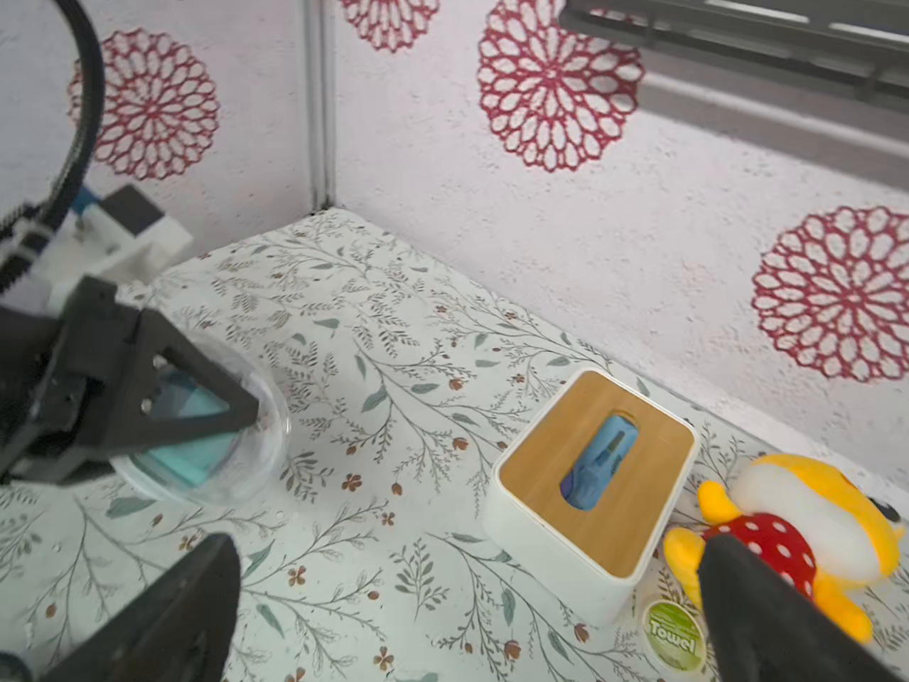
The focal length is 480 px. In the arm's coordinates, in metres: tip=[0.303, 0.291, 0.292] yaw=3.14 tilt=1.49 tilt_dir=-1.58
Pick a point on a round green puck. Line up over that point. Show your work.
Round green puck: at (674, 634)
Going straight down, the gripper lands: below the picture
Offset right in the picture ~ 0.176 m
Offset up in the picture ~ 0.122 m
Picture right, in the arm's axes = (cos(yaw), sin(yaw)) = (cos(3.14), sin(3.14)) = (-1.000, 0.002)
Picture up, in the arm's axes = (-sin(yaw), cos(yaw)) = (-0.002, -1.000)
Move = offset right * picture right + offset up * picture up = 0.176 * (-1.000, 0.002) + 0.122 * (-0.002, -1.000) = (-0.176, -0.122) m
Target = tip + move = (0.303, 0.291) + (-0.176, -0.122) = (0.127, 0.169) m
Length of the move = sqrt((-0.176)**2 + (-0.122)**2) = 0.214 m
Lined up before moving (within 0.02 m)? 0.214 >= 0.02, so no
